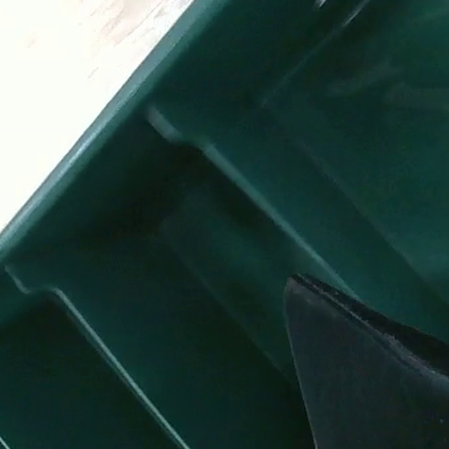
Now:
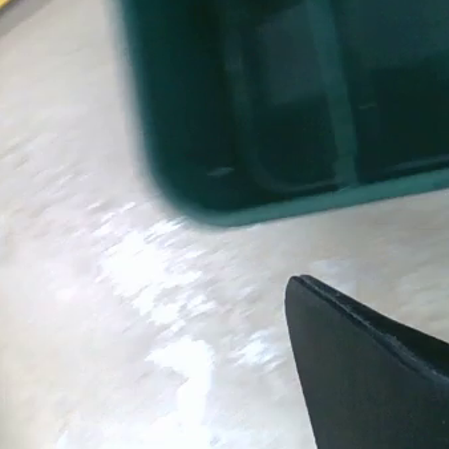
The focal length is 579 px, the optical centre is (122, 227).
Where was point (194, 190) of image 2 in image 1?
moved
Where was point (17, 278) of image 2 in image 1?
out of view
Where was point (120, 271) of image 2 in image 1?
[56, 125]
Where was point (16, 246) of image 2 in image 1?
out of view
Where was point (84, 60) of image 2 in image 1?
out of view
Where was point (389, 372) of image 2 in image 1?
on the gripper
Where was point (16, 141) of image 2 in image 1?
out of view
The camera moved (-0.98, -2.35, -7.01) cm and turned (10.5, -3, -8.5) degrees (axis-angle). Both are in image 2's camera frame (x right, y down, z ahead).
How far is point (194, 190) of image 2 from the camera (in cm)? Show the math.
Match in image 1: it moved, so can't triangulate
Depth by eye: about 20.5 cm
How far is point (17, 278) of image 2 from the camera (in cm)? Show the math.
Match in image 1: out of view, so can't triangulate
Depth by eye: about 34.1 cm
